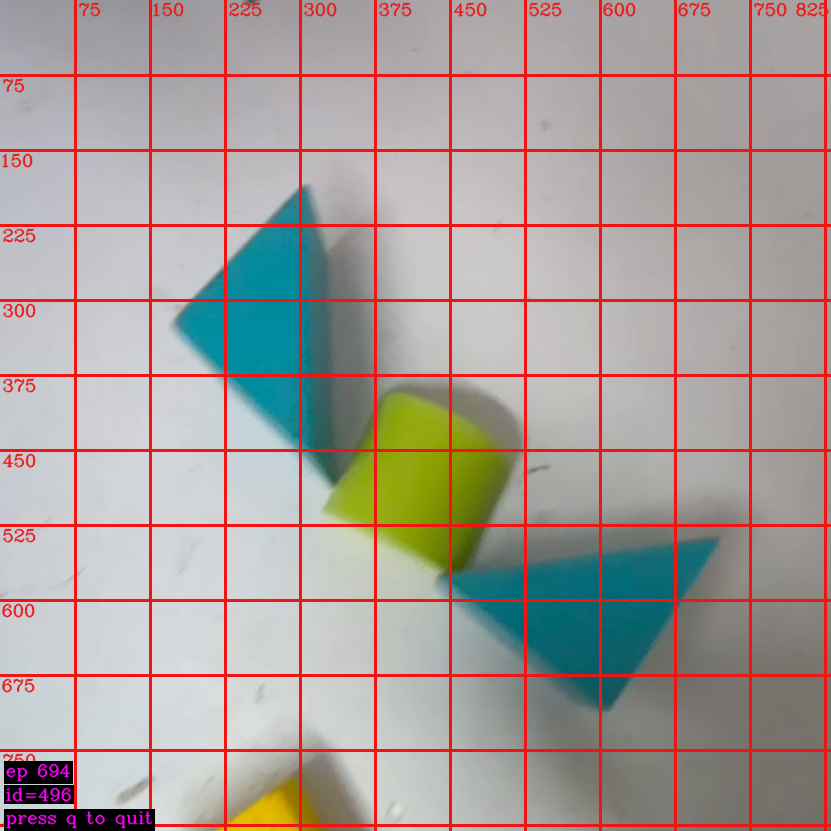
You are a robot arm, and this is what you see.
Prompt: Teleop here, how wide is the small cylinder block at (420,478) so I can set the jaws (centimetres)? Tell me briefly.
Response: The width of the small cylinder block at (420,478) is 3.3 cm.

